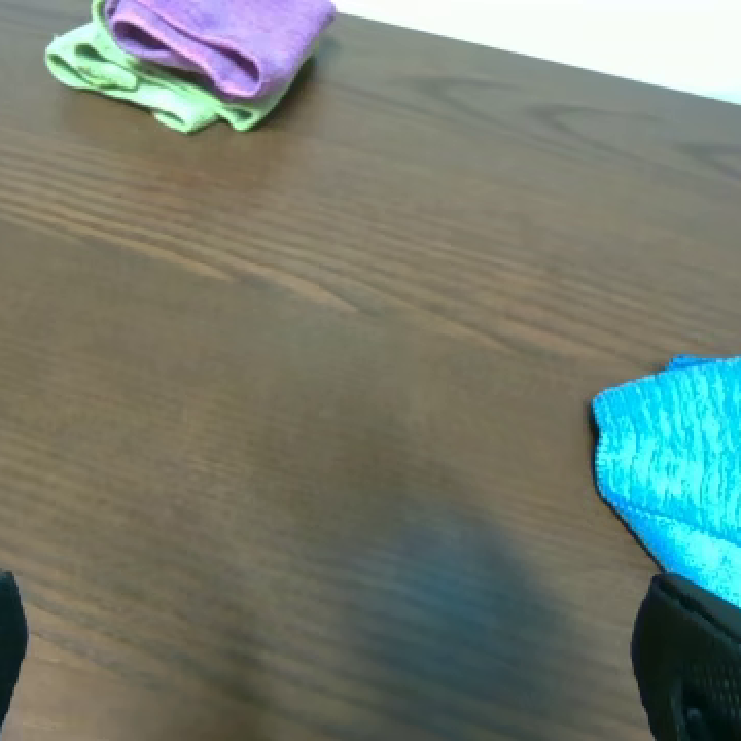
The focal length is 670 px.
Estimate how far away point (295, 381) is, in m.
0.28
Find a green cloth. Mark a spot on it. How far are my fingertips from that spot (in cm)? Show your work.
Where the fingertips would meet: pixel (316, 608), depth ≈ 9.5 cm
Green cloth: pixel (87, 62), depth ≈ 39.5 cm
Ahead = object depth - fingertip depth = 39.5 - 9.5 = 30.0 cm
Right of the fingertips ≈ -13.9 cm
Down from the fingertips ≈ -21.7 cm
Total distance = √(ahead² + right² + down²) = √(30.0² + (-13.9)² + (-21.7)²) = 39.5 cm
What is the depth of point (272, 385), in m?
0.28
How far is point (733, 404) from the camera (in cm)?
29.0
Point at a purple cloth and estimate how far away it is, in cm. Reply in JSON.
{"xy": [239, 42], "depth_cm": 37.1}
